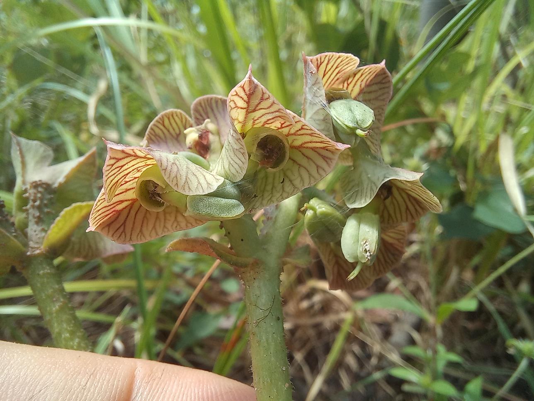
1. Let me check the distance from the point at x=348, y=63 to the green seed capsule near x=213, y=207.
Around 38 millimetres.
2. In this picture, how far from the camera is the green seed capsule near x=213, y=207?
It's 87 millimetres away.
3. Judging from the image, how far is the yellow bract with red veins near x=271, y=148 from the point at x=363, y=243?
My estimate is 23 millimetres.
